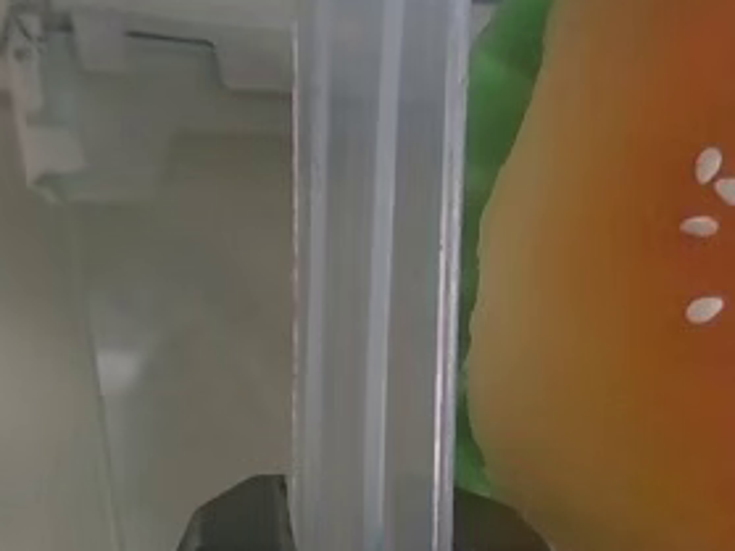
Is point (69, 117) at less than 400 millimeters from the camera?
Yes.

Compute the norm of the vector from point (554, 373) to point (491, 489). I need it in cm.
Close to 1.2 centimeters.

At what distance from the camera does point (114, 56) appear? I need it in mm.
About 165 millimeters from the camera.

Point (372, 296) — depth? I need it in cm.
Its depth is about 8.6 centimeters.

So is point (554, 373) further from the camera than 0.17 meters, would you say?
No.

